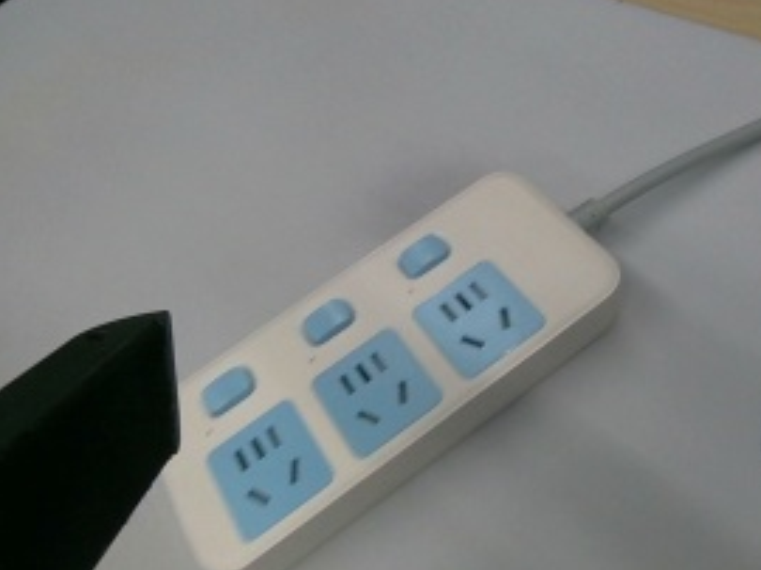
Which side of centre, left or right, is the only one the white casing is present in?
Right.
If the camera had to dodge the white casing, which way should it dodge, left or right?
Left.
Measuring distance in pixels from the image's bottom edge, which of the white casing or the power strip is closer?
The power strip.
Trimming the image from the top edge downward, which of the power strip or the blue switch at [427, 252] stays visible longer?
The power strip.
